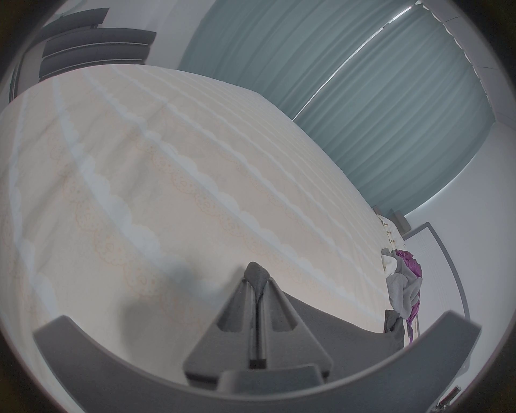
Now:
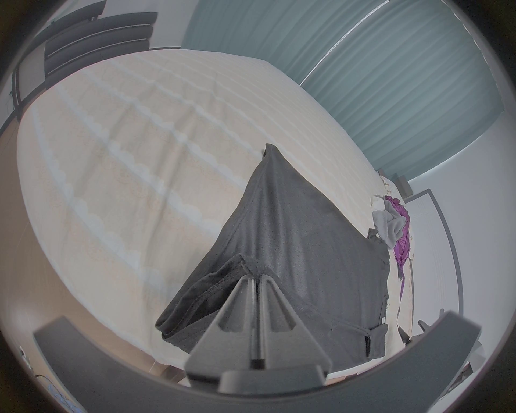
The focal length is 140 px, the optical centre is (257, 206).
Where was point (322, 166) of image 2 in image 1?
[335, 246]
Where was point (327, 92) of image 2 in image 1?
[321, 127]
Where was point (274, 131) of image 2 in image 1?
[257, 199]
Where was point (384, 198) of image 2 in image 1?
[394, 254]
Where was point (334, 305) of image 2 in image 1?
out of view
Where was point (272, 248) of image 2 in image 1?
out of view
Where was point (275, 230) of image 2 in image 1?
out of view
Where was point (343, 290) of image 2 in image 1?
out of view
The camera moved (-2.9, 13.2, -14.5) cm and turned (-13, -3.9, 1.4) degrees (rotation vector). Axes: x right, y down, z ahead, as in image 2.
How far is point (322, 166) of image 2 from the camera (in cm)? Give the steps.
Same point in image 1: (335, 246)
Lens distortion: too large to triangulate
Depth by eye ≈ 36.9 cm
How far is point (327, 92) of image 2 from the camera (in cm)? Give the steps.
Same point in image 1: (321, 127)
Lens distortion: too large to triangulate
Depth by eye ≈ 106.4 cm
